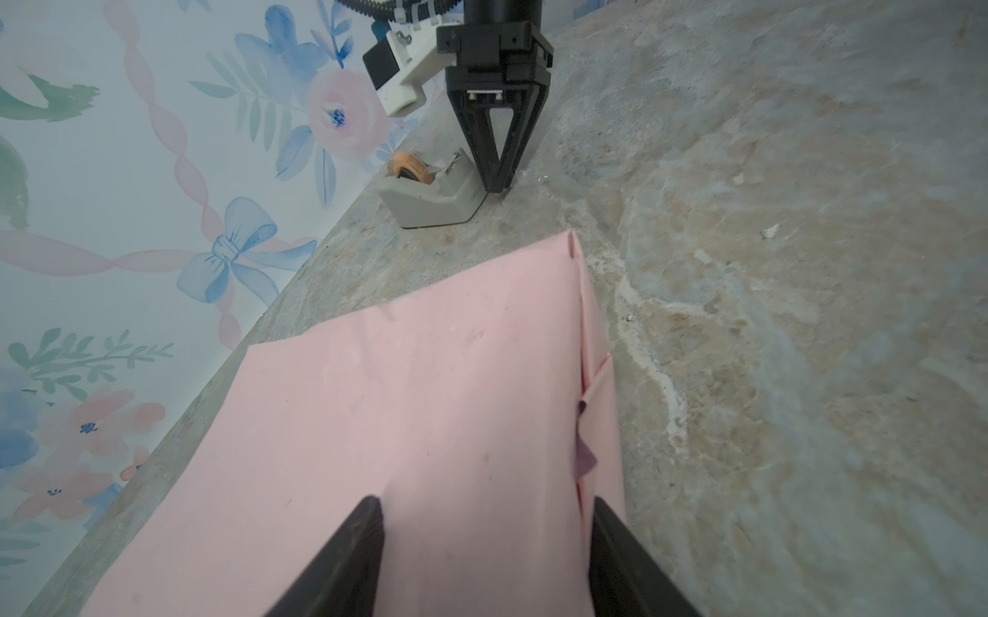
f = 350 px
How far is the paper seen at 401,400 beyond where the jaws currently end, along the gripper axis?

3.4 cm

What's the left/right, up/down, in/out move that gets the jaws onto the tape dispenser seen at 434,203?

left: 4.5 cm / up: 3.0 cm / forward: 27.6 cm

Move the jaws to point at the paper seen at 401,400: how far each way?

left: 2.8 cm / up: 0.9 cm

